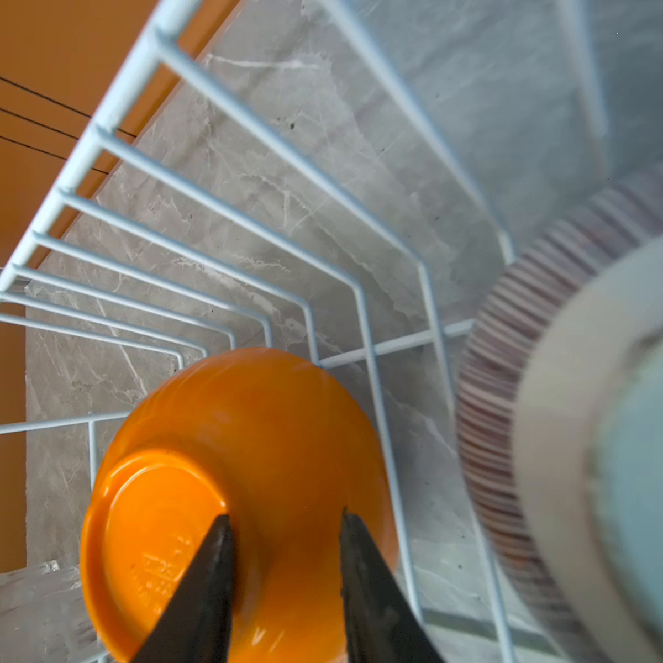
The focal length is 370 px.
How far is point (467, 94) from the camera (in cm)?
14.0
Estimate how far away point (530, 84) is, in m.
0.13
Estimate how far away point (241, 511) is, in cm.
9.1
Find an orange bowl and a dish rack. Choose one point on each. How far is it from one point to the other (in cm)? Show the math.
Orange bowl: at (251, 440), depth ≈ 10.0 cm
Dish rack: at (154, 51), depth ≈ 6.2 cm
Offset across the image ≈ 7.4 cm
Depth offset = 10.0 - 6.2 = 3.8 cm
Straight-line distance = sqrt(offset across the image^2 + depth offset^2) = sqrt(7.4^2 + 3.8^2) = 8.3 cm
